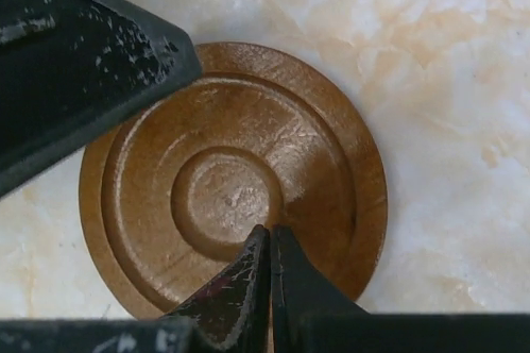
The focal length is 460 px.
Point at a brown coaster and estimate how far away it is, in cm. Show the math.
Position in the image: (250, 152)
Edge pixels: (80, 189), (380, 162)
Size in pixels = √((380 − 80)² + (189 − 162)²) = 301 px
Physical size ≈ 10.9 cm
Depth = focal length × physical size / size in pixels = 460 × 10.9 / 301 = 16.7 cm
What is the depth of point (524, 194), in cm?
14.9
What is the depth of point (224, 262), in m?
0.164
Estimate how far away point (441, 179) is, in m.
0.153
